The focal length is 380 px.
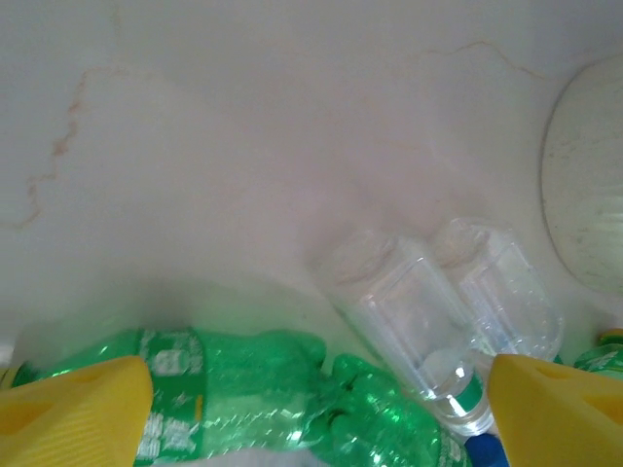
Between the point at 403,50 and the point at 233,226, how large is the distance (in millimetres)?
169

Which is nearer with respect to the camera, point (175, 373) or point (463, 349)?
point (175, 373)

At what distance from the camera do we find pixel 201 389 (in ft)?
0.54

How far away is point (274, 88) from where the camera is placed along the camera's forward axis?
0.23m

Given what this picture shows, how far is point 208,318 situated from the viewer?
222 millimetres

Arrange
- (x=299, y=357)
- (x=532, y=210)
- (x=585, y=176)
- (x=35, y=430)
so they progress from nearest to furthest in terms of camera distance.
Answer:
(x=35, y=430)
(x=299, y=357)
(x=585, y=176)
(x=532, y=210)

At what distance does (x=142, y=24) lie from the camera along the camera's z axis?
20.2 cm

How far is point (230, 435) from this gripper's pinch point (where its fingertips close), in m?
0.10

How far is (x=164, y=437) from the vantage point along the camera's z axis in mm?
157

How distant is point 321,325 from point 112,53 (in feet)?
0.64

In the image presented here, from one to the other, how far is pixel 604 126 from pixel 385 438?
0.867ft

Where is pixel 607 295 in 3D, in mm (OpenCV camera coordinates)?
(283, 60, 362)

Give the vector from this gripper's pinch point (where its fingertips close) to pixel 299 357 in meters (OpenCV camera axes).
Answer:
(-0.008, 0.029, 0.104)

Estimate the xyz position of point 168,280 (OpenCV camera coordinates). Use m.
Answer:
(-0.080, 0.027, 0.212)

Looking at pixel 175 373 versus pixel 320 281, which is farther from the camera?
pixel 320 281

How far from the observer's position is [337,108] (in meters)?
0.25

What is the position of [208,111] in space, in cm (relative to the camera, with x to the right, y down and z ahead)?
(-5.9, -6.9, 21.6)

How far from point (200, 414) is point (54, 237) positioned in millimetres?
115

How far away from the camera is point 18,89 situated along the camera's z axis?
0.18 m

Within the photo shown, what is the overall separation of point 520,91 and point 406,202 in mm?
143

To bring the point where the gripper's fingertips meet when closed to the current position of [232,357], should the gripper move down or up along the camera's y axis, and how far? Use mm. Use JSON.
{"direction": "down", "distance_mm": 24}

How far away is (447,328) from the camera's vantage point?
22.2cm

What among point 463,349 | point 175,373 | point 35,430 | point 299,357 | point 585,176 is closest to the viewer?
point 35,430

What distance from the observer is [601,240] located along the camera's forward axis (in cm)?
28.7

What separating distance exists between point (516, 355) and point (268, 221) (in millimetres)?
167

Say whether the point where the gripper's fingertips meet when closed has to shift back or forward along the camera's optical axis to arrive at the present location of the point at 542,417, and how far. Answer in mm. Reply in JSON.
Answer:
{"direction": "back", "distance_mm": 21}

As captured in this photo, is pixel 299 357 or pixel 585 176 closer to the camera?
pixel 299 357
